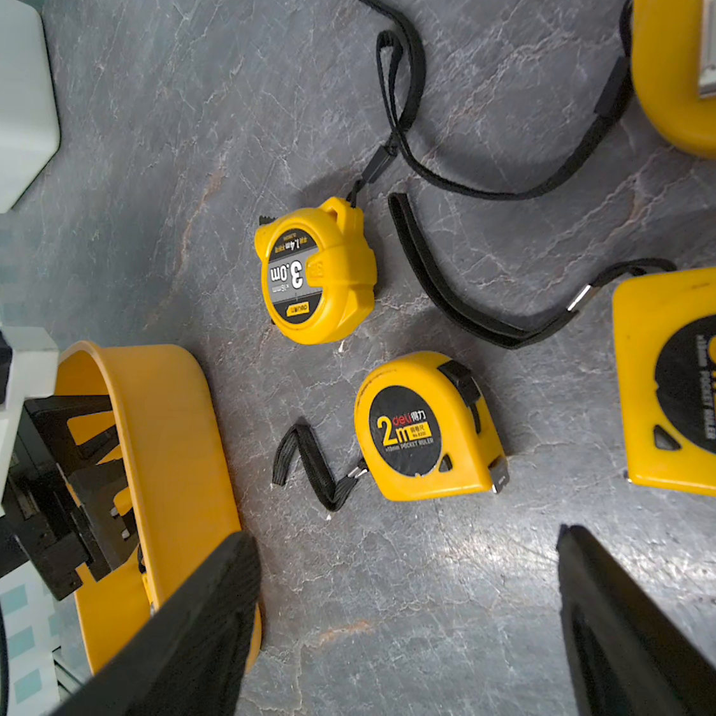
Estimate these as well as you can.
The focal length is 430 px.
Query: Tell me the end-effector-frame translation to the round yellow plastic tape measure seen at [321, 273]. Reply in plain English.
Result: Roughly 3.7 centimeters to the left, 2.3 centimeters up and 11.0 centimeters forward.
